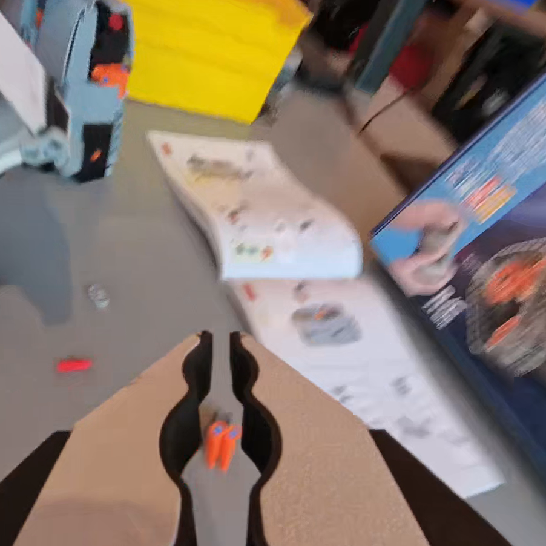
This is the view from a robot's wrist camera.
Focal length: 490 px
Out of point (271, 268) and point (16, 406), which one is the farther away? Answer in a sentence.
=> I think point (271, 268).
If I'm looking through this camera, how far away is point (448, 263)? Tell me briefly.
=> 370 mm.
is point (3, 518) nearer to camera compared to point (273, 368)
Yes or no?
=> yes
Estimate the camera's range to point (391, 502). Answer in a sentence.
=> It's 75 mm away.
